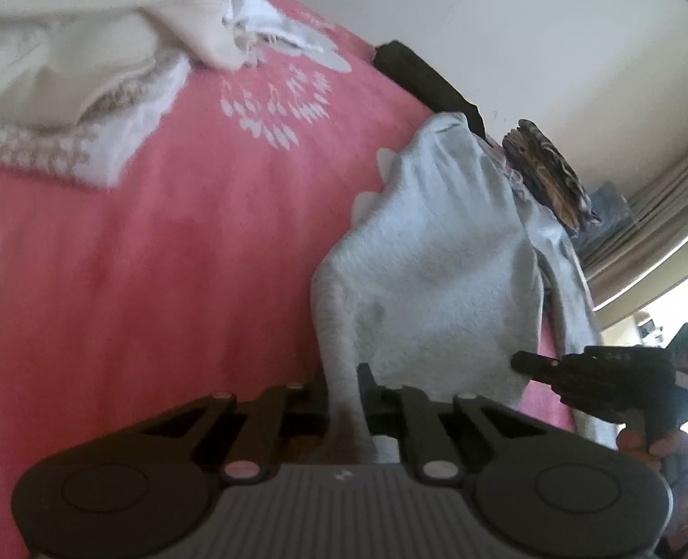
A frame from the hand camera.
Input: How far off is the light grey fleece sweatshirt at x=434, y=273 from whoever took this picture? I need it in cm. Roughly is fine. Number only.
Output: 25
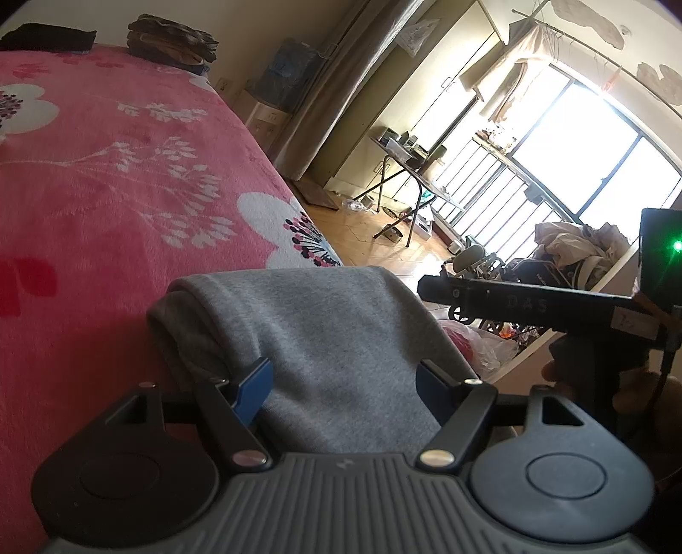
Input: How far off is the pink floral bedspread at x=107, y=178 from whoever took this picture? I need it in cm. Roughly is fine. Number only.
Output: 22
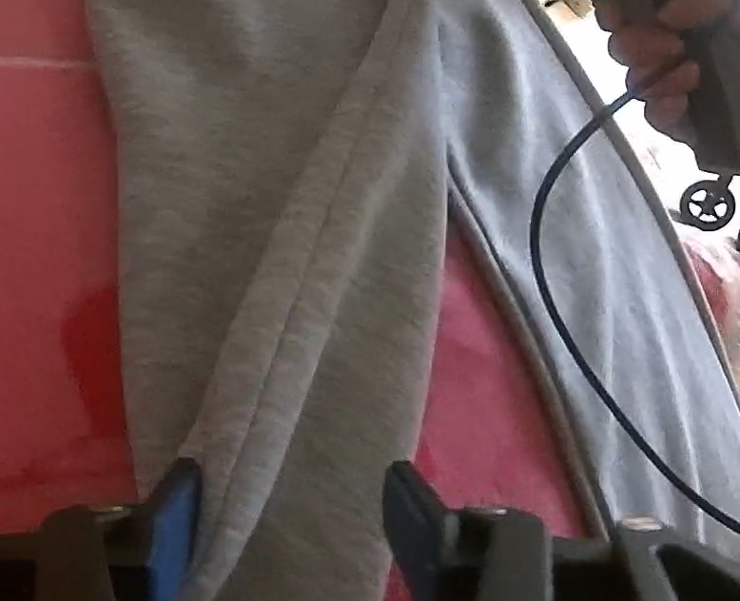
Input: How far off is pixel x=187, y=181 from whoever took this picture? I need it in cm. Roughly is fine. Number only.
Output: 21
